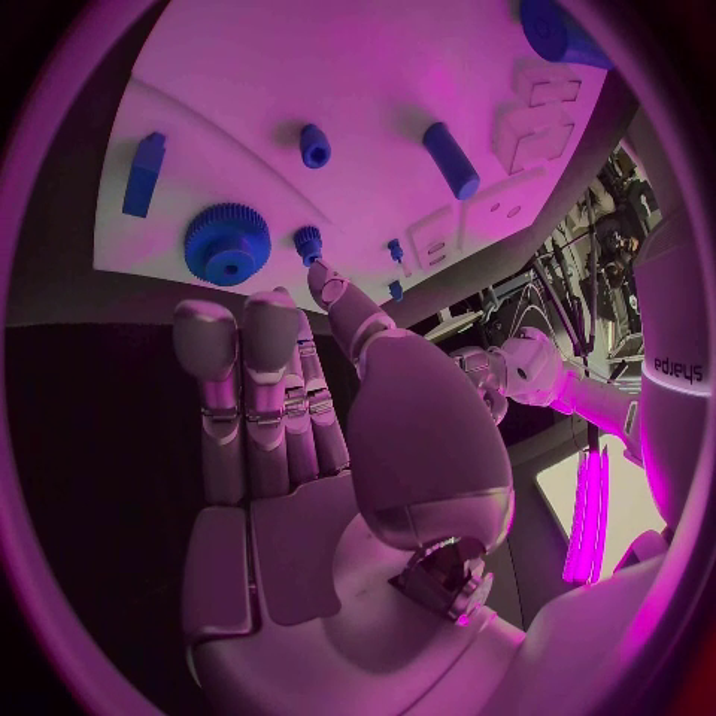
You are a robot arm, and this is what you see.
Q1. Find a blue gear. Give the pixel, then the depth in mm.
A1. (x=227, y=243), 98 mm

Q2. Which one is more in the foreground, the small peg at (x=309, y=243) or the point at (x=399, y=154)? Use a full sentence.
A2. Between the small peg at (x=309, y=243) and the point at (x=399, y=154), the lens is nearest to the point at (x=399, y=154).

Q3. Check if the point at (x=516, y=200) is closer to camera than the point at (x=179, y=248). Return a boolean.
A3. false

